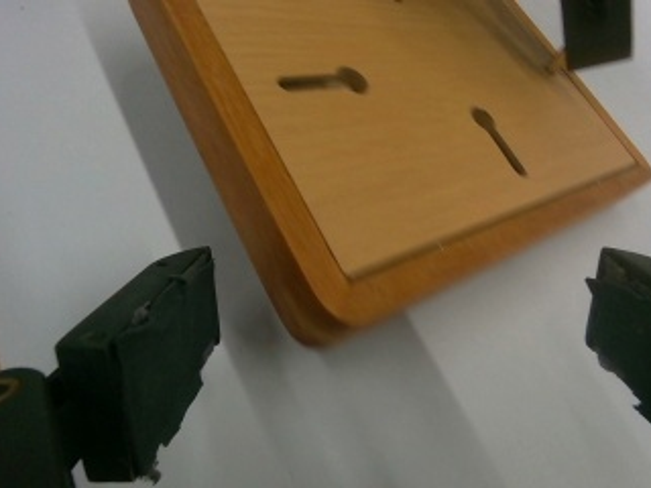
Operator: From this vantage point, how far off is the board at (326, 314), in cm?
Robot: 8.8 cm
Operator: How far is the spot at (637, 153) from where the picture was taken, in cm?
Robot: 17.5 cm
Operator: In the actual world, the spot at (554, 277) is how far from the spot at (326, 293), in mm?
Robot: 109 mm
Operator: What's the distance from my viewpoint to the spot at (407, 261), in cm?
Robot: 10.1 cm
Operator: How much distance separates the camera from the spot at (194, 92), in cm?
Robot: 10.3 cm
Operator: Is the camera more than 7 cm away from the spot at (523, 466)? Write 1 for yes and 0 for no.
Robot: 1
